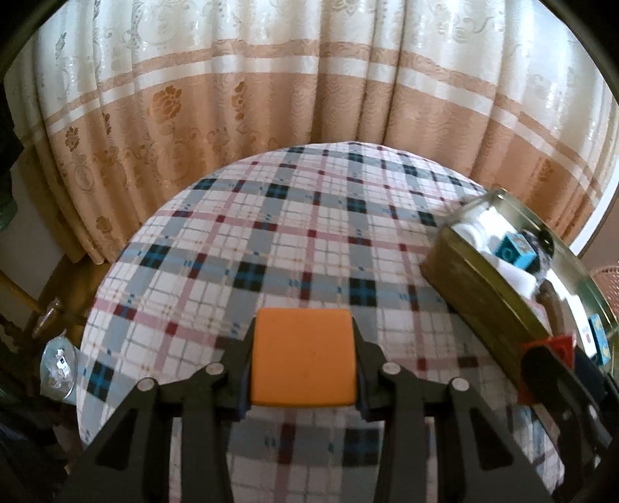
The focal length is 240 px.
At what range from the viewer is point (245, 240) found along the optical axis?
192 millimetres

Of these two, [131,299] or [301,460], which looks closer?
[301,460]

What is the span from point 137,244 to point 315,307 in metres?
0.164

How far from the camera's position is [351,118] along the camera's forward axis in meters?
0.360

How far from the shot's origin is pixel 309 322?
0.090 meters

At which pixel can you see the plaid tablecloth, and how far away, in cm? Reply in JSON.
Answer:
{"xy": [271, 240], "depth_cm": 19.5}

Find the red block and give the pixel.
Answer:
(557, 346)

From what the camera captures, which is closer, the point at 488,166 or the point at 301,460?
the point at 301,460

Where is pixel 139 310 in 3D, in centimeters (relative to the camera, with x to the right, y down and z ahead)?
(-11.4, 3.2, 13.5)

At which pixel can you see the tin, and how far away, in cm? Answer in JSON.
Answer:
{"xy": [480, 306], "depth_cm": 13.6}

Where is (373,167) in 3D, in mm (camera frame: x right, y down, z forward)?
(95, -132, 292)

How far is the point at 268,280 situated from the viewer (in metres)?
0.171

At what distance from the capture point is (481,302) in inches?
5.28

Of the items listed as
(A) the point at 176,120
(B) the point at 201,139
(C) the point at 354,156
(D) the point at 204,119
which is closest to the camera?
(C) the point at 354,156

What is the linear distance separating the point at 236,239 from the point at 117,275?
0.109 metres

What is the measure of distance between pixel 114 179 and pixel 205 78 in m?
0.462

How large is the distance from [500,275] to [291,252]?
159 millimetres

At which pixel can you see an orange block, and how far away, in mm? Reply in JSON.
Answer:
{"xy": [303, 358], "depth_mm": 81}

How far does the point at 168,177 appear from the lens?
47.3 cm

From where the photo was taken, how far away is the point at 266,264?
0.588ft

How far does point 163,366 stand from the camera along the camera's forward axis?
117mm
